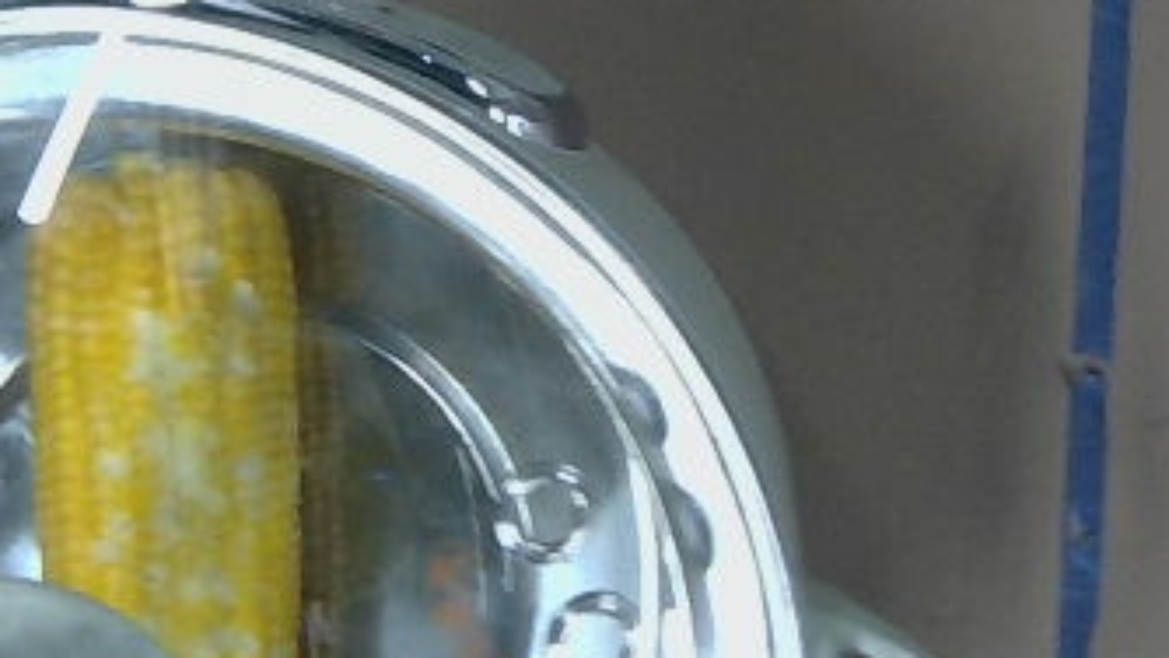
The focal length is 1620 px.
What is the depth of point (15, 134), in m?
0.285
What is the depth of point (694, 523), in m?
0.270
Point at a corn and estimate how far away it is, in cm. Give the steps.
Pixel: (162, 292)
Edge pixels: (36, 444), (299, 444)
Span in the image = 299 − 36 = 263 px
True span ≈ 4.9 cm
Depth = focal length × true span ÷ span in the image = 1620 × 4.9 ÷ 263 = 30.2 cm
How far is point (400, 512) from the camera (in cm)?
35.9
